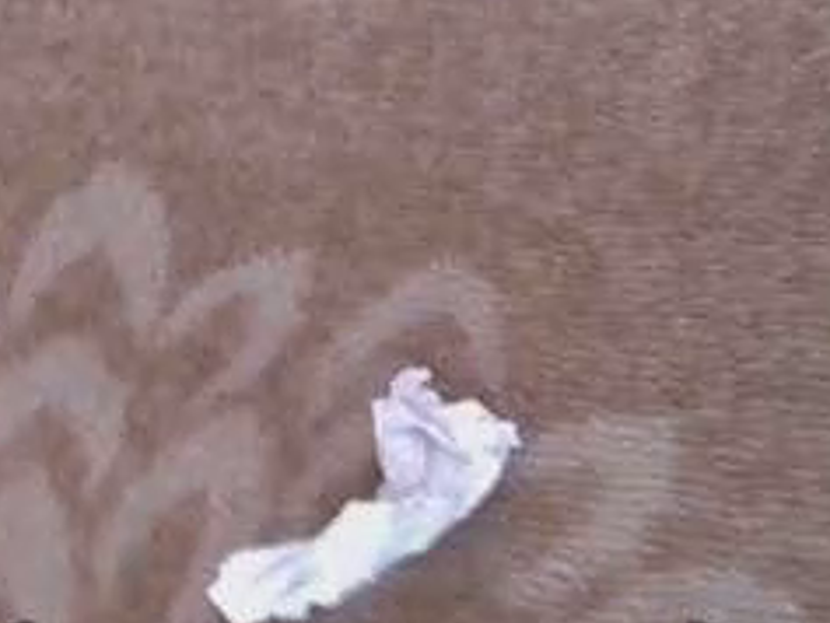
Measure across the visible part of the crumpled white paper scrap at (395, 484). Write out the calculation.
True span ≈ 6.9 cm
Edges: (271, 620), (475, 399)
Apparent span = sqrt((475 - 271)^2 + (620 - 399)^2) = 301 px
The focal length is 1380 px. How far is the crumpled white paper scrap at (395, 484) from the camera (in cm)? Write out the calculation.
Depth = focal length * true span / apparent span = 1380 * 6.9 / 301 = 31.6 cm
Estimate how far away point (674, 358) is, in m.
0.322
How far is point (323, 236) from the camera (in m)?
0.356
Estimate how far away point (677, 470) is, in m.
0.309
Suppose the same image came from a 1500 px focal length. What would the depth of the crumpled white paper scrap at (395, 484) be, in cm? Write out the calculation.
Depth = focal length * true span / apparent span = 1500 * 6.9 / 301 = 34.4 cm
